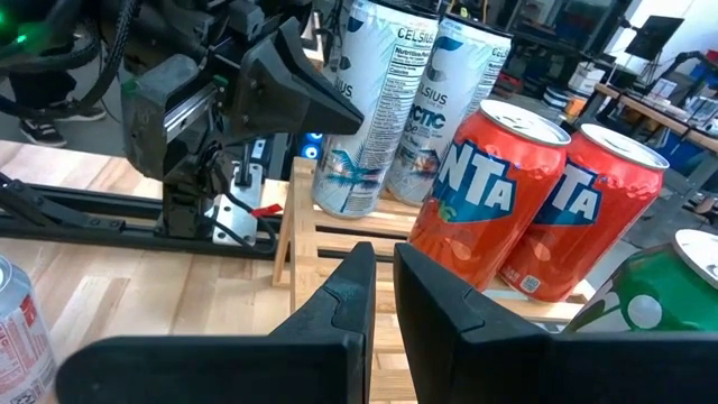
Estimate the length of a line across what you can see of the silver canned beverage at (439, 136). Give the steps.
Real size: about 15.0 cm
Opposite edges: (416, 204), (479, 24)
Apparent size = sqrt((479 - 416)^2 + (204 - 24)^2) = 191 px
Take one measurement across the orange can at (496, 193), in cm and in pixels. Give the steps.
Real size: about 6.0 cm
Opposite edges: (443, 159), (532, 217)
Apparent size = sqrt((532 - 443)^2 + (217 - 159)^2) = 106 px
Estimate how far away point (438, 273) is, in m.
0.083
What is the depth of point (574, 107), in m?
4.421
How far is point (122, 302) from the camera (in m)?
0.363
